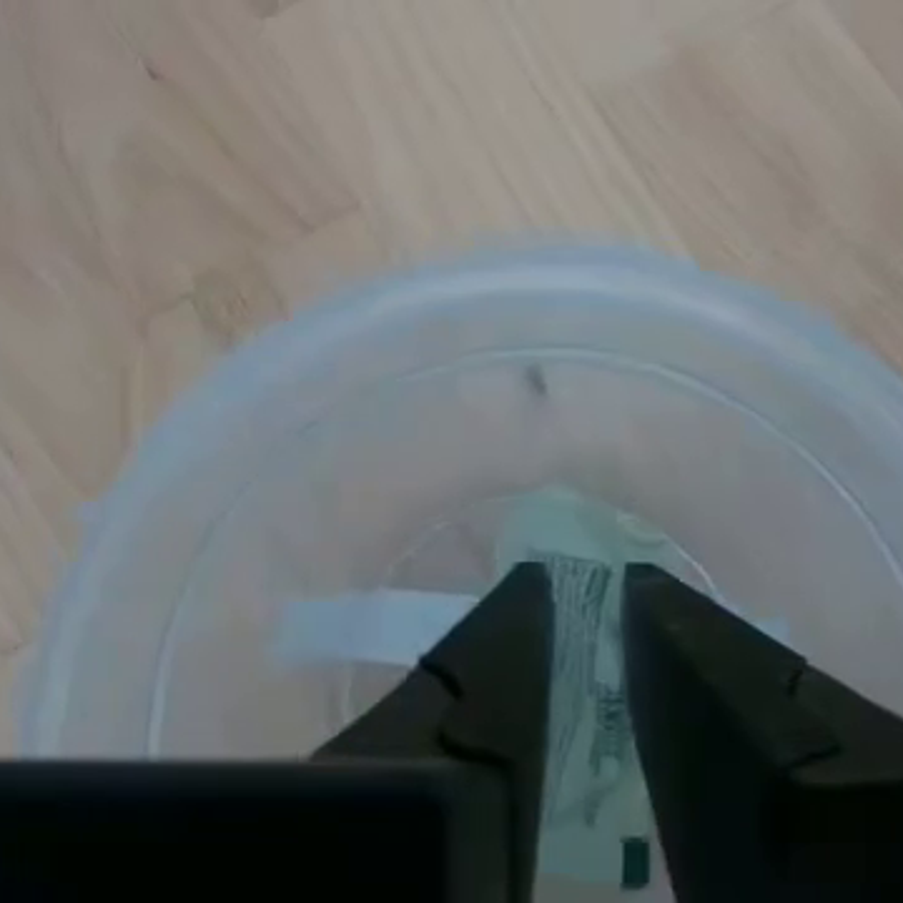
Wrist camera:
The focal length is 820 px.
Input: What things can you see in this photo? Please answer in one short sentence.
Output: A round translucent plastic container or lid, a pale green printed packet, a pale strip, a wooden surface and dark gripper fingers.
Input: if the hand moves 5.4 centimetres straight ahead, does it still fall short of the point located at (354, 623)
Output: No.
Input: How much higher or lower than the tool line is the point located at (354, 623), as seen by the wrist camera?
Output: Down by 1.9 centimetres.
Input: Is the point located at (354, 623) leftwards compared to the claw?
Output: Yes.
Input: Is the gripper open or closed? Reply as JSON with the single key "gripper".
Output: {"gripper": "open"}
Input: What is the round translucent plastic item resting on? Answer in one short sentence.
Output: It is resting on a light wooden surface.
